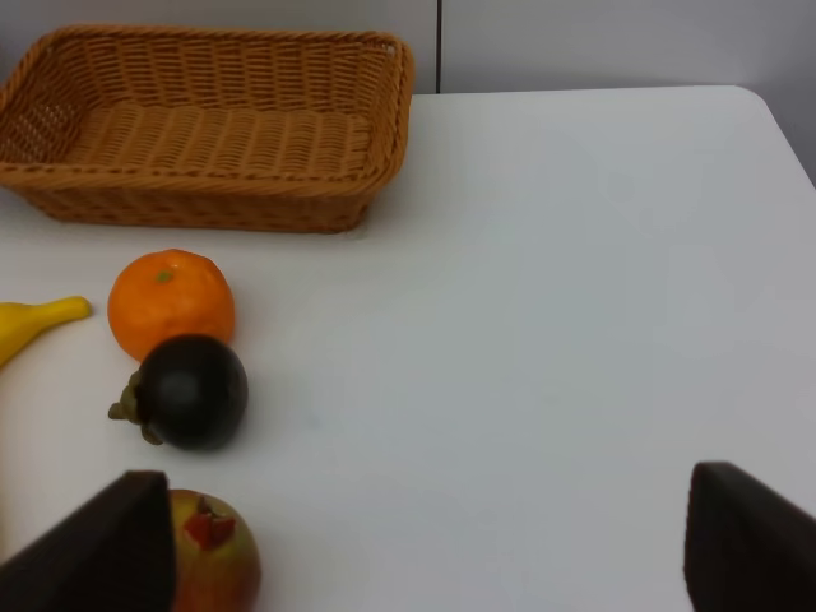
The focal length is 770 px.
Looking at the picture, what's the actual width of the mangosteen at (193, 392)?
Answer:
5.9 centimeters.
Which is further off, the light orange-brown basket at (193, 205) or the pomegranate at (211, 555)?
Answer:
The light orange-brown basket.
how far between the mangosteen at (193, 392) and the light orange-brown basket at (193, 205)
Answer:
17.2 centimeters.
